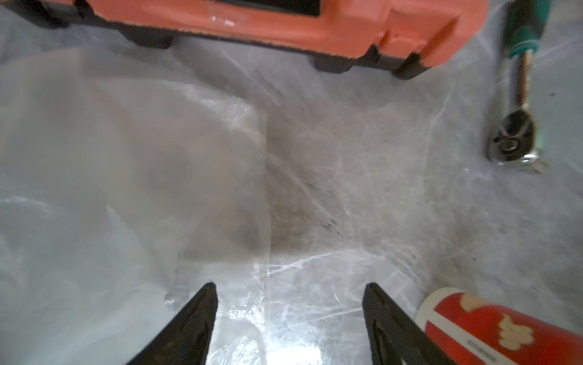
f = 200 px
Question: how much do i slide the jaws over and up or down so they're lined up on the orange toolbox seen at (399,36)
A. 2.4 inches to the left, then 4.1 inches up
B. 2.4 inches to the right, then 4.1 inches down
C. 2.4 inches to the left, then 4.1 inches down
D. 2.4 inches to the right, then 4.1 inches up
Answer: D.

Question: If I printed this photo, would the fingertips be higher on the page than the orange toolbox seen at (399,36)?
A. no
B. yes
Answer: A.

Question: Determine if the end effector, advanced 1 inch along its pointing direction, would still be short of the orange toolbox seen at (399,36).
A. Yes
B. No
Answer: A.

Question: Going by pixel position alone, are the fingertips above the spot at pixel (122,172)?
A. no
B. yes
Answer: A.

